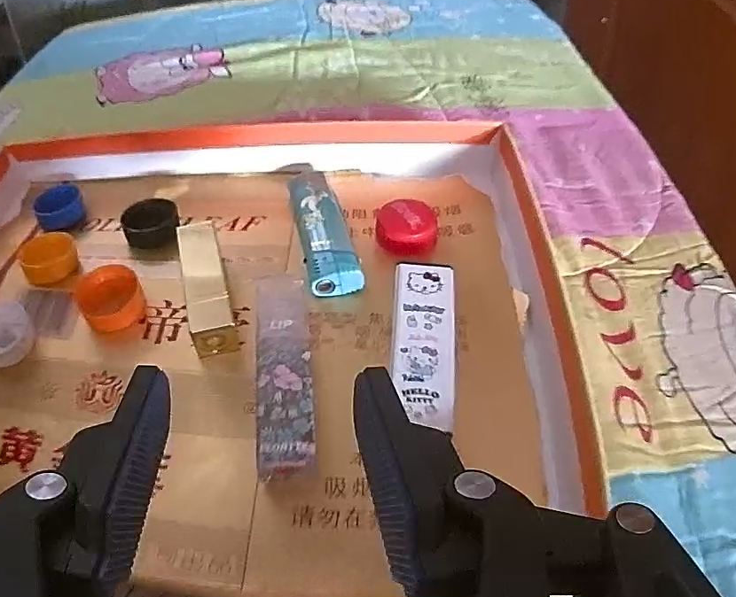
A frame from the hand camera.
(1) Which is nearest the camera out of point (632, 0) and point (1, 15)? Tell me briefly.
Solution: Closer: point (632, 0)
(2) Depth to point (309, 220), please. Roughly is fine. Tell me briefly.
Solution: Estimated at 256 millimetres.
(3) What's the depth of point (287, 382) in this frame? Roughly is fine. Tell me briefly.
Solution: Maybe 189 millimetres.
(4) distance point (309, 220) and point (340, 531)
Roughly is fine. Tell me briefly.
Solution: It's about 143 millimetres.
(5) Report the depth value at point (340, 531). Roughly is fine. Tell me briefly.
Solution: Close to 176 millimetres.
